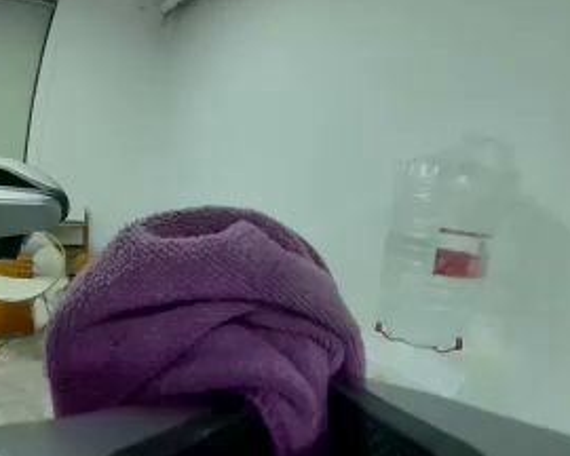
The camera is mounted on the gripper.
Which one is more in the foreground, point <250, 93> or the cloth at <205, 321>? The cloth at <205, 321>
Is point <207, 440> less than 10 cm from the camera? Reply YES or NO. YES
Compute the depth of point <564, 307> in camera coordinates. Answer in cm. Approx. 67.2 cm
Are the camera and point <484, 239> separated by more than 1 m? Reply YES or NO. NO
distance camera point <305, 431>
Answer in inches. Approx. 3.7 in
